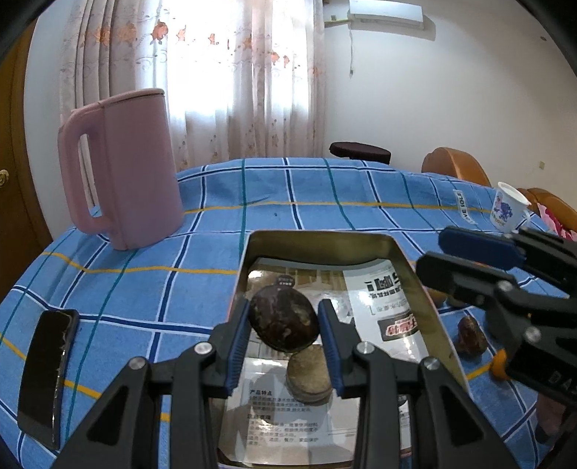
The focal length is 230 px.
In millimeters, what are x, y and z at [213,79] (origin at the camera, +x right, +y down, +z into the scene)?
(-401, -853, 972)

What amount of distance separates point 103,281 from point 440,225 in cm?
52.4

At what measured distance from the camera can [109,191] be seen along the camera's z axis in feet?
0.725

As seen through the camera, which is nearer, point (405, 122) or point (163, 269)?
point (163, 269)

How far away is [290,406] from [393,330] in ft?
0.354

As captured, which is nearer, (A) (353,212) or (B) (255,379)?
(B) (255,379)

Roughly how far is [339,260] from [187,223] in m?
0.234

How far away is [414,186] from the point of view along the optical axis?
39.9cm

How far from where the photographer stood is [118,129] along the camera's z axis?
195 millimetres

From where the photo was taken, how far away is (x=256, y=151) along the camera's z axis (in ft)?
4.562

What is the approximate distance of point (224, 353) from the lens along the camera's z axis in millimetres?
72

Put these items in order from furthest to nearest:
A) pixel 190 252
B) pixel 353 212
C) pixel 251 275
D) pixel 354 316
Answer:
pixel 353 212 > pixel 190 252 > pixel 251 275 > pixel 354 316

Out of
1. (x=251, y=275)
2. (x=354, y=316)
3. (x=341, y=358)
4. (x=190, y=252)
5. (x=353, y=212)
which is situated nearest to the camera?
(x=341, y=358)

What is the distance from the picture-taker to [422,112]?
1866 mm

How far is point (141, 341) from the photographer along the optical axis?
0.482 feet

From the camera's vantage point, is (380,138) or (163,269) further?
(380,138)

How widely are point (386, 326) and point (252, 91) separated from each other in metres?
1.402

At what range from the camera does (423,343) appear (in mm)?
148

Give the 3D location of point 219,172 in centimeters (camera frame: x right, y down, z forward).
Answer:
(-12.5, -11.4, 38.9)

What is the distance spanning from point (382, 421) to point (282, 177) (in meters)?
0.382

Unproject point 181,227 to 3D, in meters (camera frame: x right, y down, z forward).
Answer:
(-0.162, -0.012, 0.316)

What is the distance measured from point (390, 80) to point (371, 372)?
8.907 feet

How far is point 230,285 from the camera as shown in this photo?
21.6 centimetres
